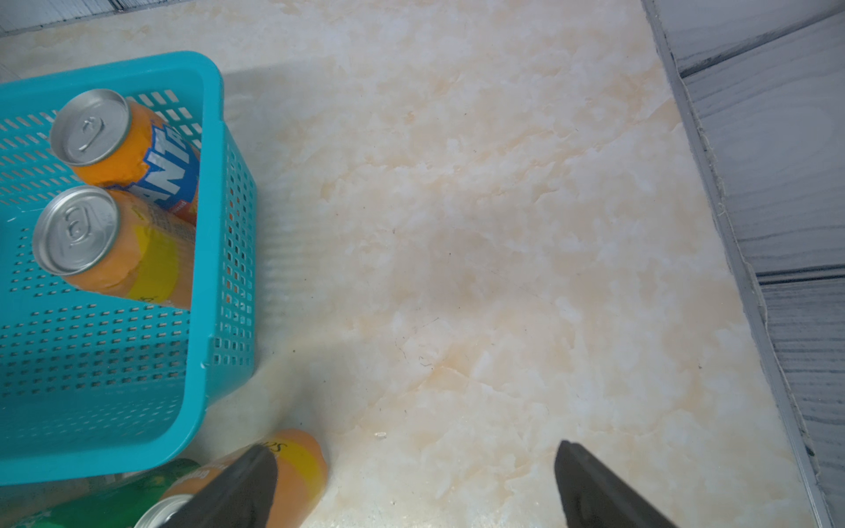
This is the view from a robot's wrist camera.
Is the gripper more to the left than the orange can near (107, 240) is? Answer in JSON.
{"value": false}
For the orange can near (107, 240), give the up-or-down offset from the gripper's boresight in the wrist image. Give it in centimeters. Answer in JSON. Count down as positive.
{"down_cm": -2.9}
left or right for the teal plastic basket near (115, 371)
Answer in JSON.
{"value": "left"}
Distance the end effector must still advance to draw even with the orange can near (107, 240) (centimeters)? Answer in JSON.
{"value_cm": 10.3}
